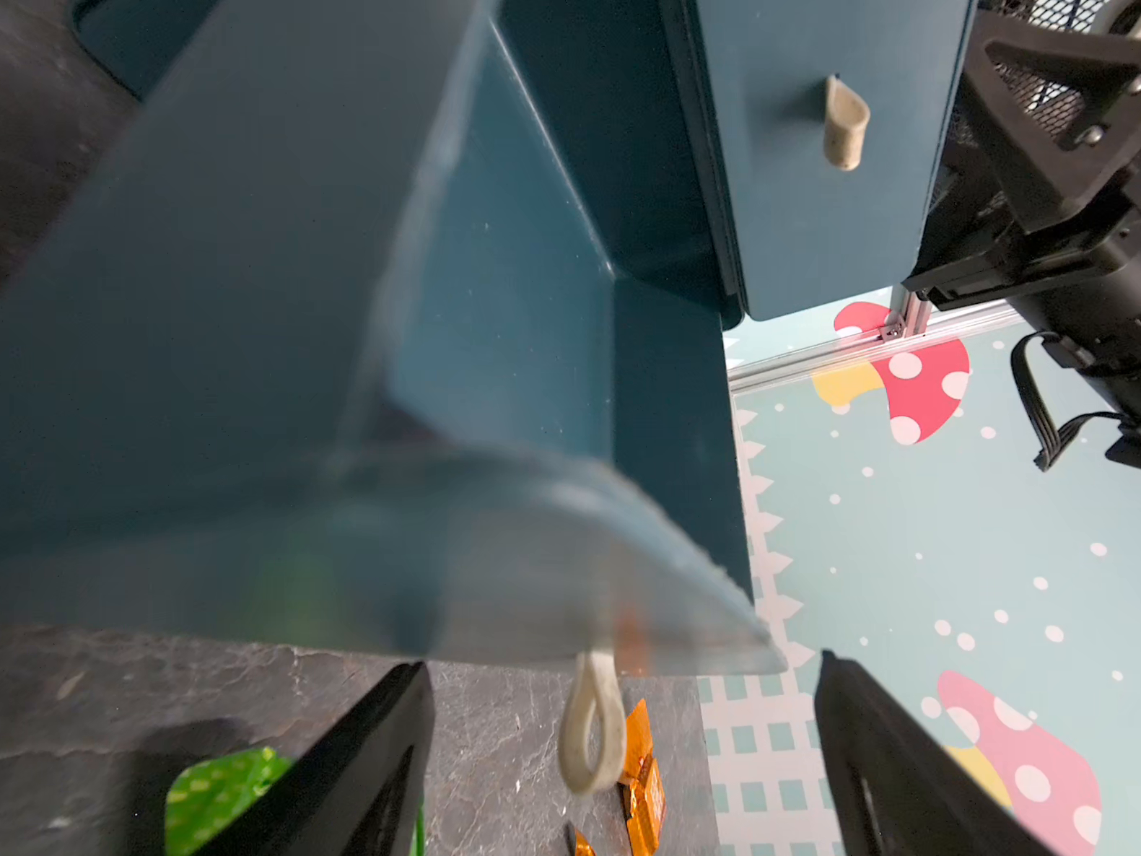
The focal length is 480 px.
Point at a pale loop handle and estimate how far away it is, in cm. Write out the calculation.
Position in the image: (592, 696)
Endpoints: (561, 721), (625, 724)
Span in the image = √((625 - 561)² + (724 - 721)²) = 64 px
True span ≈ 1.2 cm
Distance from the camera = focal length · true span / span in the image = 480 · 1.2 / 64 = 9.0 cm
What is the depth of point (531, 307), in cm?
16.3
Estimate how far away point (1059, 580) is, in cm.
60.6
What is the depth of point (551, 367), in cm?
17.4
